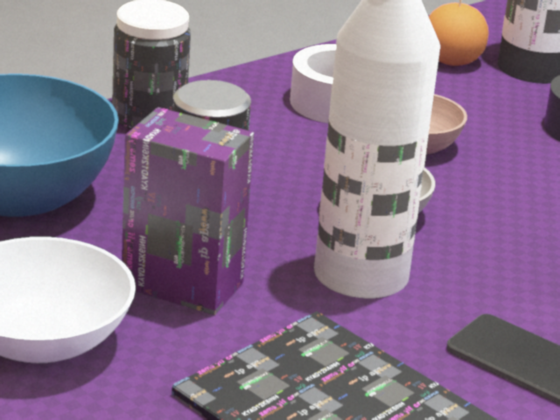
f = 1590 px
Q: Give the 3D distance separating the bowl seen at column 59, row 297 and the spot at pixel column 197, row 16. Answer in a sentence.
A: From the bowl seen at column 59, row 297 to the spot at pixel column 197, row 16 it is 2.88 m.
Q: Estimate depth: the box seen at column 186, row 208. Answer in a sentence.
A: As far as I can tell, the box seen at column 186, row 208 is 1.35 m from the camera.
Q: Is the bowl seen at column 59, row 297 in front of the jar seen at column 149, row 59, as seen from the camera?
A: yes
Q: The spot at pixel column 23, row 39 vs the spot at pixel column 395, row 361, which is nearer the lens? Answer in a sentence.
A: From the camera's viewpoint, the closer of the spot at pixel column 23, row 39 and the spot at pixel column 395, row 361 is the spot at pixel column 395, row 361.
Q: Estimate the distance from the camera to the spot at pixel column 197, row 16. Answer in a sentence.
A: From where the picture was taken, the spot at pixel column 197, row 16 is about 4.20 m away.
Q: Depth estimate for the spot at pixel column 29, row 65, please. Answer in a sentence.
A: The estimated depth of the spot at pixel column 29, row 65 from the camera is 3.87 m.
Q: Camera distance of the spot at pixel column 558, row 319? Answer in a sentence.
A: From the lens, the spot at pixel column 558, row 319 is about 1.43 m away.
